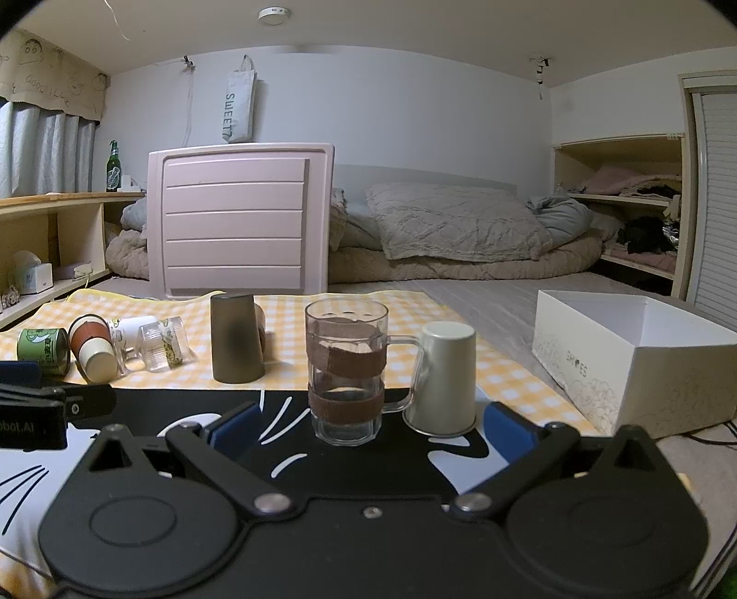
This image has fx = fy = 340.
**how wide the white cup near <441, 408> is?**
~6.1 cm.

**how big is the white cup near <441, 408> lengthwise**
~12.0 cm.

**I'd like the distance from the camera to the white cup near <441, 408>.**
~33.1 cm.

